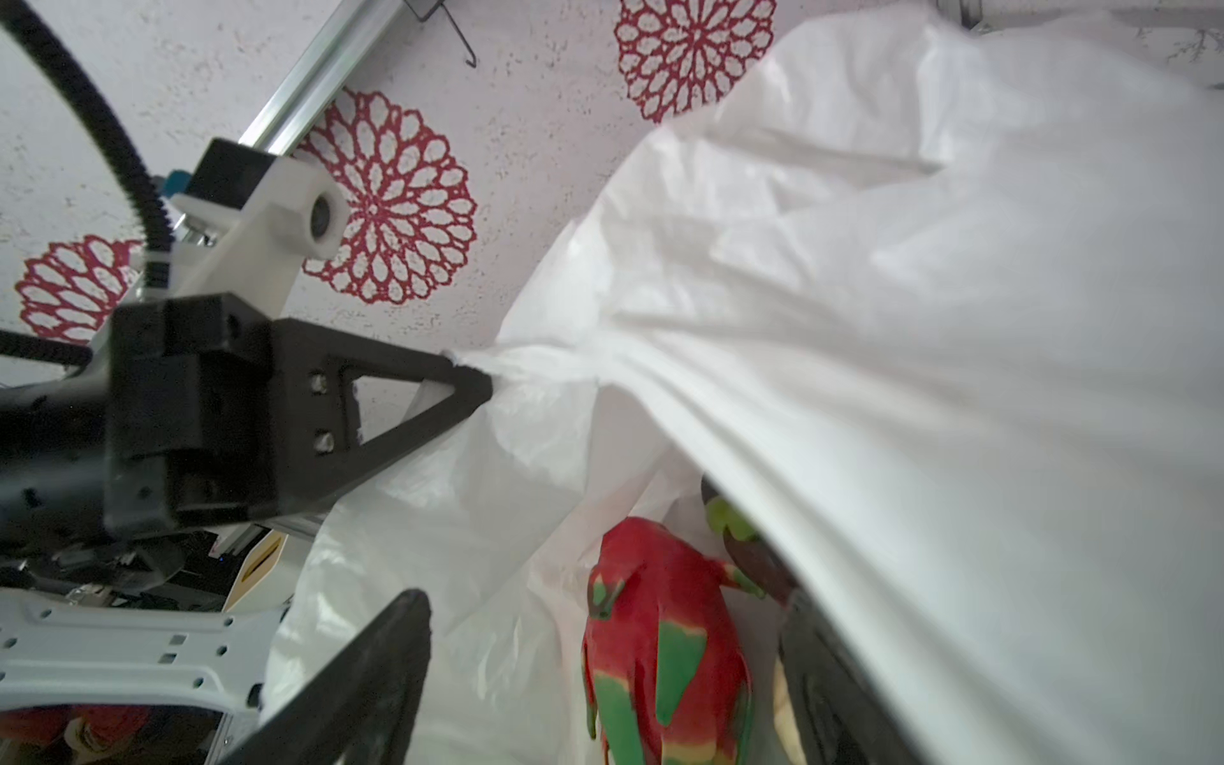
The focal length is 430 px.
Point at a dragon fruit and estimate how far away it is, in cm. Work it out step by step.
Position in the image: (662, 636)
Edge pixels: (583, 637), (743, 652)
Size in pixels = √((743 − 583)² + (652 − 637)²) = 161 px
True size ≈ 8.7 cm
Distance = focal length × true size / size in pixels = 430 × 8.7 / 161 = 23.2 cm
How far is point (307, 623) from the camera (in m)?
0.13
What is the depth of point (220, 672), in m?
0.29
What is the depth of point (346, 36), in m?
0.35
